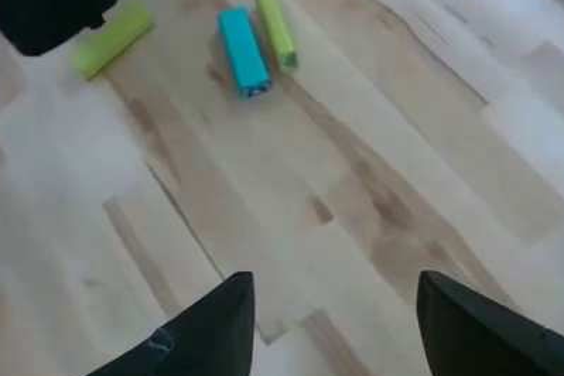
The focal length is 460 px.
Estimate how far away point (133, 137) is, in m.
0.355
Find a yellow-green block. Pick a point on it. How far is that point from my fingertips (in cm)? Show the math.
Where the fingertips would meet: at (348, 295), depth ≈ 10.9 cm
Yellow-green block: at (105, 43), depth ≈ 37.3 cm
Ahead = object depth − fingertip depth = 37.3 − 10.9 = 26.4 cm
Right of the fingertips ≈ -17.3 cm
Down from the fingertips ≈ -16.1 cm
Straight-line distance = √(ahead² + right² + down²) = √(26.4² + (-17.3)² + (-16.1)²) = 35.4 cm
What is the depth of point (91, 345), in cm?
30.5
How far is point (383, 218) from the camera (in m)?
0.318
